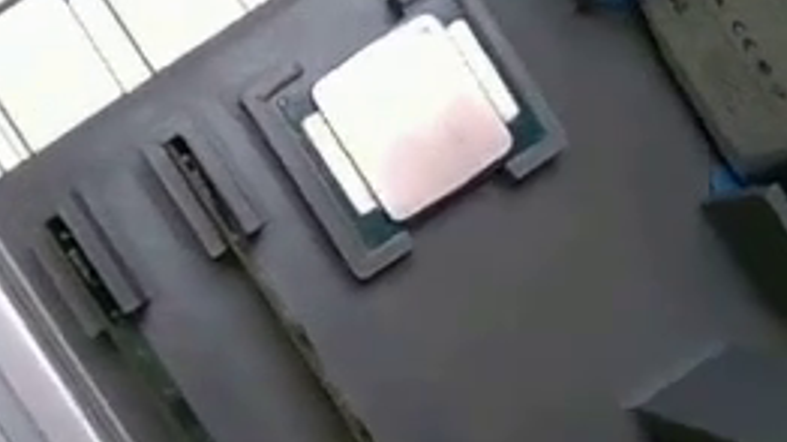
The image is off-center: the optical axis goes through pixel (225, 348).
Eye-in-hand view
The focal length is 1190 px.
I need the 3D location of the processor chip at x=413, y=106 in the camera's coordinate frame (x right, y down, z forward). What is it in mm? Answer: (47, -61, 299)
